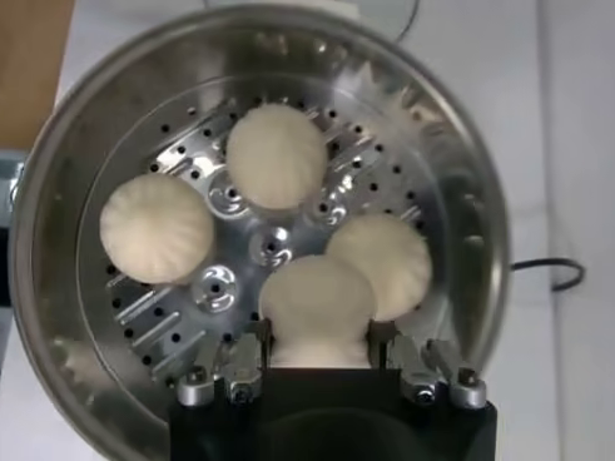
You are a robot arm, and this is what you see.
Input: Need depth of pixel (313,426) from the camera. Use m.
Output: 0.133 metres
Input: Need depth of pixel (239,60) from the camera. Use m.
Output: 0.313 metres
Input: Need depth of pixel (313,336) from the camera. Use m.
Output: 0.212 metres
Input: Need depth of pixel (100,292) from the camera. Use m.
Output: 0.293 metres
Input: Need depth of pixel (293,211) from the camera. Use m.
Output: 0.316 metres
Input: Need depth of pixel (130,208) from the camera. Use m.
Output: 0.263 metres
